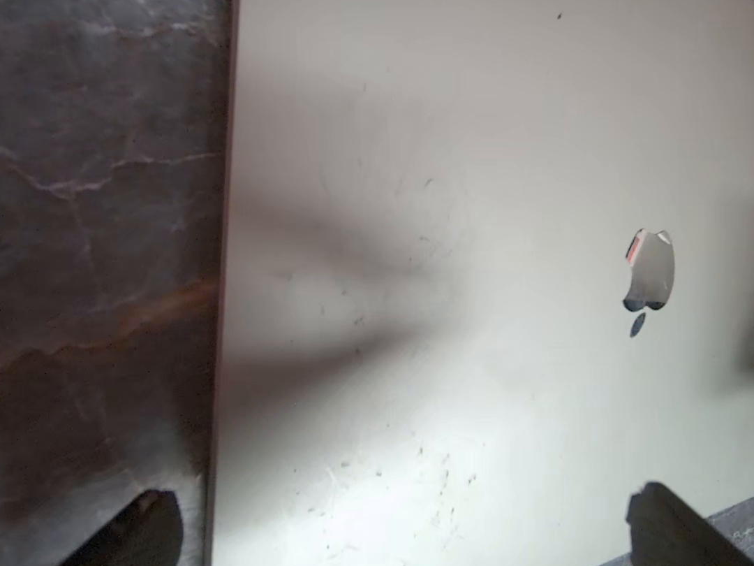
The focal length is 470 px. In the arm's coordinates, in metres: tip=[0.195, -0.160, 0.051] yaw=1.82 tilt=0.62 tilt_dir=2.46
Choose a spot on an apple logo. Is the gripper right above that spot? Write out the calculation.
Apple logo: pixel (652, 247)
Spot straight below the gripper: (340, 434)
Gap right in the image ≈ 0.123 m
Gap up in the image ≈ 0.039 m
Image right, in the arm's axes = (cos(yaw), sin(yaw)) = (cos(1.82), sin(1.82)) = (-0.247, 0.969)
Image up, in the arm's axes = (-sin(yaw), cos(yaw)) = (-0.969, -0.247)
Move = gap right × image right + gap up × image up = 0.123 × (-0.247, 0.969) + 0.039 × (-0.969, -0.247) = (-0.068, 0.110) m
Target = tip + move = (0.195, -0.160) + (-0.068, 0.110) = (0.127, -0.050) m
Distance to move = √((-0.068)² + 0.110²) = 0.129 m
Lined up (within 0.02 m)? 0.129 ≥ 0.02, so no
